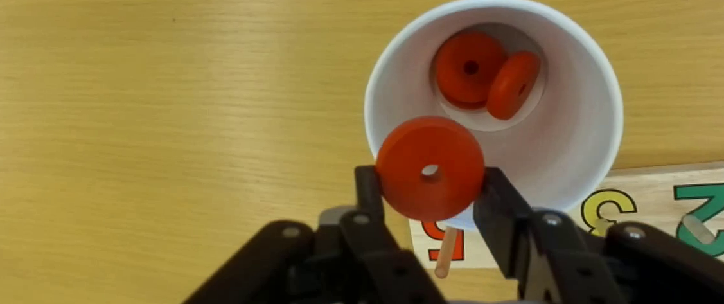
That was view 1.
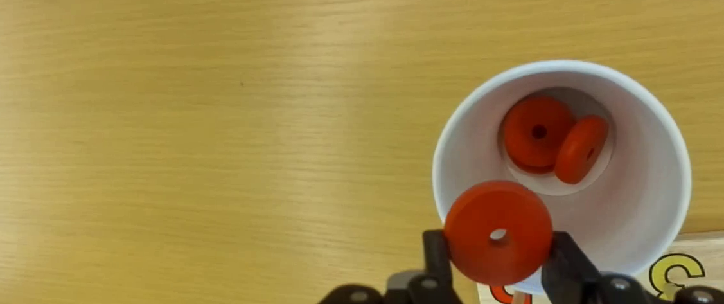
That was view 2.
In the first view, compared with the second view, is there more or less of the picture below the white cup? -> more
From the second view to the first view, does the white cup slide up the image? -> yes
